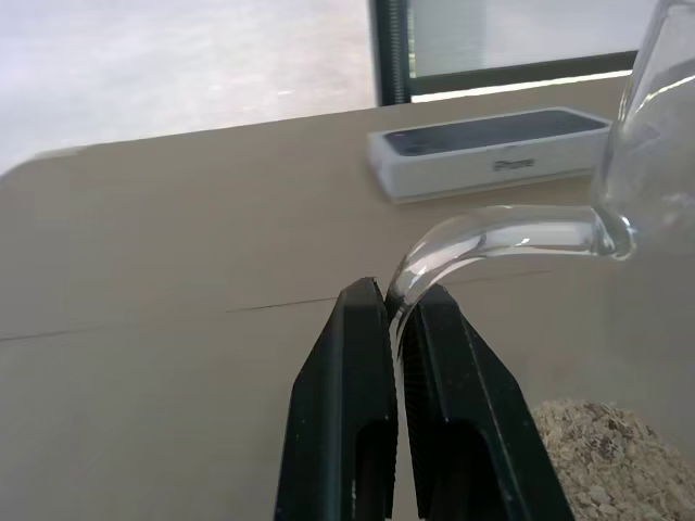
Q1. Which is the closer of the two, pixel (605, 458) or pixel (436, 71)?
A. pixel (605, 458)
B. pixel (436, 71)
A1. A

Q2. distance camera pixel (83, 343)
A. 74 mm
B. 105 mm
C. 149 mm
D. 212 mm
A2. D

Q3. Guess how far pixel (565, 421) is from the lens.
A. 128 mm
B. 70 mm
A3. A

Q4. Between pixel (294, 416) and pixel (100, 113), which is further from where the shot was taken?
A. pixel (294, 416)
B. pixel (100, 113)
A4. B

